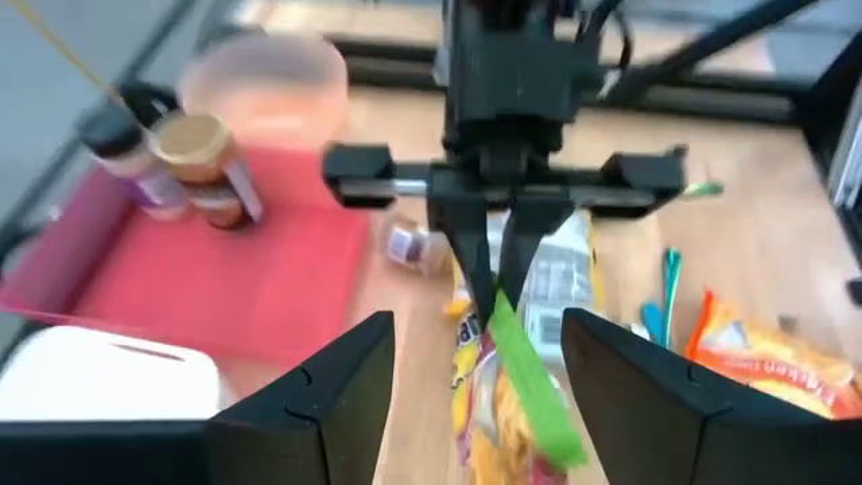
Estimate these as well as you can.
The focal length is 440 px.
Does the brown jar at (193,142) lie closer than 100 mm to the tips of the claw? No
